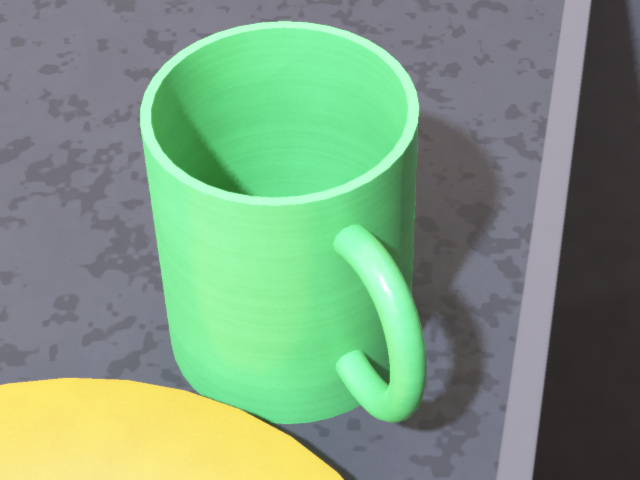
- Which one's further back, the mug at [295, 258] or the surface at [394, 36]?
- The surface at [394, 36] is farther.
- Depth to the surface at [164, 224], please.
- Close to 42.0 centimetres.
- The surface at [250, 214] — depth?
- That's 39.2 centimetres.
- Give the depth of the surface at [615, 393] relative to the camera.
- The camera is 36.8 centimetres from the surface at [615, 393].
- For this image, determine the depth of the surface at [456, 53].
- It's roughly 58.0 centimetres from the lens.
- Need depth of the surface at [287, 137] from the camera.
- 47.2 centimetres or so.
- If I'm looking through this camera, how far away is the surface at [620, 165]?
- The depth is 31.5 centimetres.
